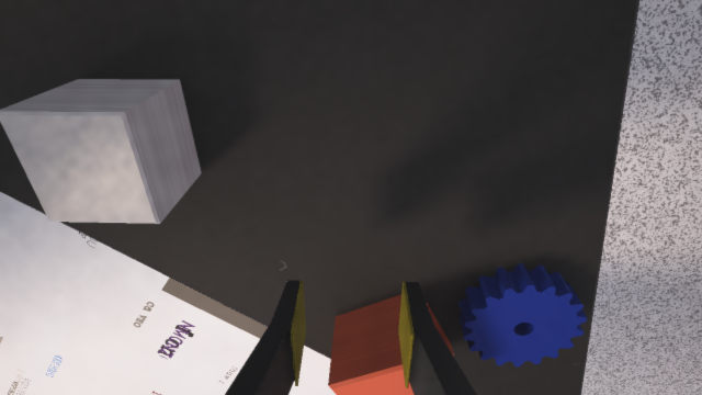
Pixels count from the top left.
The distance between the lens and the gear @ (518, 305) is 6.3 inches.
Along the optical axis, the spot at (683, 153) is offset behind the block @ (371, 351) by 26.4 inches.
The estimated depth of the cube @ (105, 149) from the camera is 4.2 inches.
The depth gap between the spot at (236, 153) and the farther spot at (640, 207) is 29.8 inches.
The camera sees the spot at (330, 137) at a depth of 5.5 inches.
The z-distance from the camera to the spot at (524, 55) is 4.8 inches.
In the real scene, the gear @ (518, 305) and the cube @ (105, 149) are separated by 6.2 inches, point to point.
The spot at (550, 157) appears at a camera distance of 5.5 inches.
